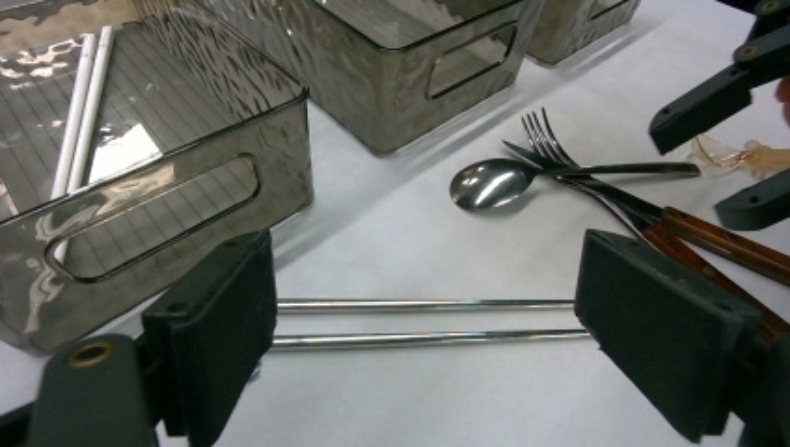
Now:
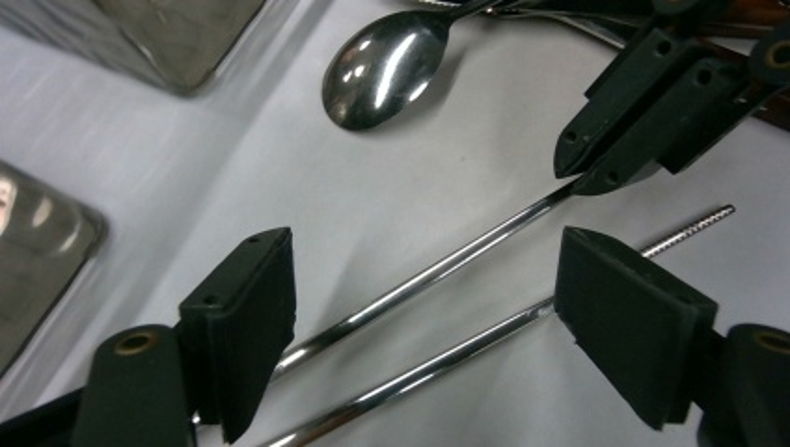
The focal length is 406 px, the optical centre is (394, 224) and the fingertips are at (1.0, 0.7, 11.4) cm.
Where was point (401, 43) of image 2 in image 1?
[504, 175]
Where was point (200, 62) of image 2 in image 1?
[391, 142]
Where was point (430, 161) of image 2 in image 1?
[499, 239]
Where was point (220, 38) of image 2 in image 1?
[406, 135]
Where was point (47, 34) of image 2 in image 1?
[322, 101]
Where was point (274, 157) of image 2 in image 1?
[413, 203]
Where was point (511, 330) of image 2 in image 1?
[533, 335]
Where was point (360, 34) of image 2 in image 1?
[481, 162]
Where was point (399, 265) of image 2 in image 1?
[463, 283]
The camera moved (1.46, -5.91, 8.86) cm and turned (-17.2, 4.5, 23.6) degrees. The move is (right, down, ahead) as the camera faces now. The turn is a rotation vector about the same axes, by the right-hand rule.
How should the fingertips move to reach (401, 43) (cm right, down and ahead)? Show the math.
Match in image 1: (504, 175)
Lens distortion: small
Without the rotation = (504, 175) rotated by (17.2, -4.5, -23.6) degrees = (423, 9)
Parallax in y = 9 - 43 = -34 px
Pixels from centre = 9 - 224 = -215 px
Depth = (focal length × move down - pixels from centre × move ahead) / parallax = (406 × (-5.91) - (-215) × 8.86) / (-34) = (-2399.46 - (-1904.9)) / (-34) = -494.56 / (-34) = 14.5 cm
Right of the camera = (x - centre x) × depth / focal length = (401 - 394) × 14.5 / 406 = 0.2 cm
Down from the camera = (y - centre y) × depth / focal length = (43 - 224) × 14.5 / 406 = -6.5 cm
From the fingertips = (right, down, depth) - fingertips = (0.2, -6.5, 14.5) - (1.0, 0.7, 11.4) = (-0.8, -7.2, 3.1) cm
Between the fingers? no
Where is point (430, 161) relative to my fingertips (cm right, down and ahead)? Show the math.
Match in image 1: (499, 239)
Lens distortion: small
Without the rotation = (499, 239) rotated by (17.2, -4.5, -23.6) degrees = (442, 80)
Parallax in y = 80 - 161 = -81 px
Pixels from centre = 80 - 224 = -144 px
Depth = (focal length × move down - pixels from centre × move ahead) / parallax = (406 × (-5.91) - (-144) × 8.86) / (-81) = (-2399.46 - (-1275.84)) / (-81) = -1123.62 / (-81) = 13.9 cm
Right of the camera = (x - centre x) × depth / focal length = (430 - 394) × 13.9 / 406 = 1.2 cm
Down from the camera = (y - centre y) × depth / focal length = (161 - 224) × 13.9 / 406 = -2.2 cm
From the fingertips = (right, down, depth) - fingertips = (1.2, -2.2, 13.9) - (1.0, 0.7, 11.4) = (0.2, -2.9, 2.5) cm
Between the fingers? no
